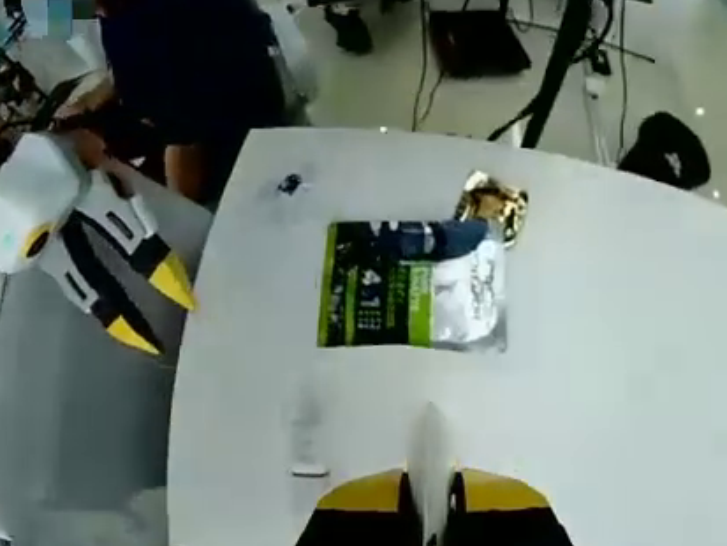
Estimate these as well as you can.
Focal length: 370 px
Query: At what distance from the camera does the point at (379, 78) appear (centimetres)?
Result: approx. 134.5 cm
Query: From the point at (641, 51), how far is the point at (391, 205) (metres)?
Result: approx. 1.909 m
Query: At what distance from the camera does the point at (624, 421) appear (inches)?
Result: approx. 9.5 in
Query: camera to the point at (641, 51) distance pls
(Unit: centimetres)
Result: approx. 123.0 cm
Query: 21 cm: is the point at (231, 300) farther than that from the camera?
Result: yes
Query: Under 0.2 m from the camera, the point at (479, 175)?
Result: no
